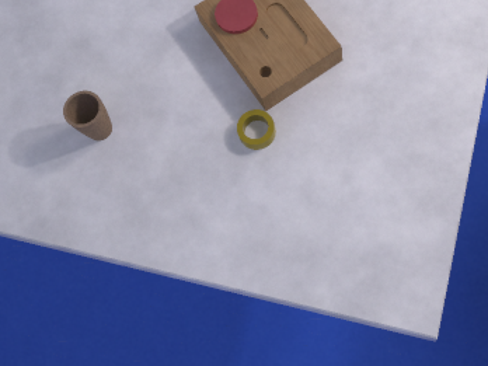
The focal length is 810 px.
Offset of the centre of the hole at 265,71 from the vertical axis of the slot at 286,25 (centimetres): 6.9
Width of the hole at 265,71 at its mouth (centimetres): 1.6
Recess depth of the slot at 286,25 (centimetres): 0.5
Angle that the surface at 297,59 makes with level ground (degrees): 0
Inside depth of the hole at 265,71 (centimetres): 1.6
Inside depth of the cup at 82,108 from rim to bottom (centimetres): 6.4
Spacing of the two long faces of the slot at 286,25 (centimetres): 2.5
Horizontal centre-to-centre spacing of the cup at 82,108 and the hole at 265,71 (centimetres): 22.4
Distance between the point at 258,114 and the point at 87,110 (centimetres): 21.5
